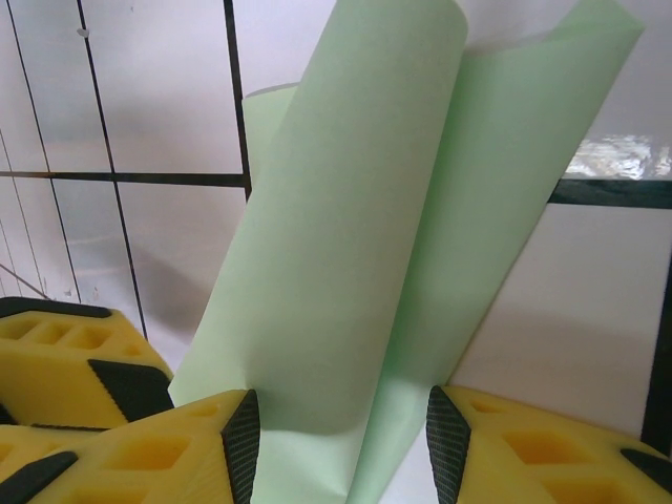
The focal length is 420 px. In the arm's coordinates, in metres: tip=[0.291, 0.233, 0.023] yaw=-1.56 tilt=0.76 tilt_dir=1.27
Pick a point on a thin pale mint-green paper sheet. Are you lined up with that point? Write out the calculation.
Thin pale mint-green paper sheet: at (295, 328)
Where the gripper would land if lowered vertically: (355, 401)
Offset right in the image ≈ -0.013 m
Offset up in the image ≈ 0.016 m
Image right, in the arm's axes = (cos(yaw), sin(yaw)) = (cos(-1.56), sin(-1.56)) = (0.011, -1.000)
Image up, in the arm's axes = (-sin(yaw), cos(yaw)) = (1.000, 0.011)
Move = offset right · image right + offset up · image up = -0.013 · (0.011, -1.000) + 0.016 · (1.000, 0.011) = (0.016, 0.013) m
New position = tip + move = (0.291, 0.233) + (0.016, 0.013) = (0.307, 0.246) m
Distance to move = √(0.016² + 0.013²) = 0.021 m
Lined up (within 0.02 m)? 0.021 ≥ 0.02, so no
